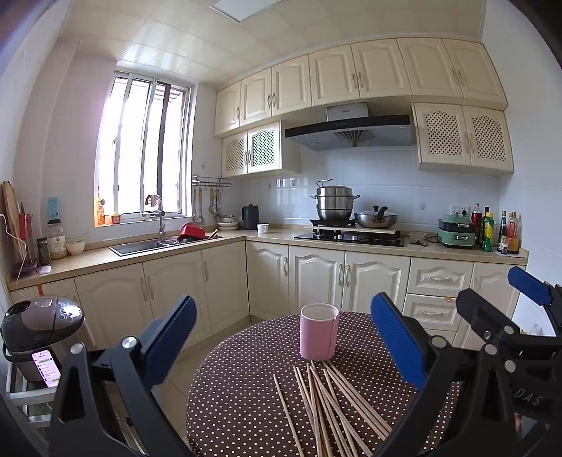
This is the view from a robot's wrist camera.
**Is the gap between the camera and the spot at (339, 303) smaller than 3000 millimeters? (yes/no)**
Yes.

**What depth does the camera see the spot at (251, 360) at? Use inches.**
16.4 inches.

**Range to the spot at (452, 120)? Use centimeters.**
95.7 centimeters.

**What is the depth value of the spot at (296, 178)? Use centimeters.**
205.0 centimeters.

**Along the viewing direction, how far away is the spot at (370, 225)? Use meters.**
1.328 meters.

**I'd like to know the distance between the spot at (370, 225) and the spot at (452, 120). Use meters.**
0.977 meters.

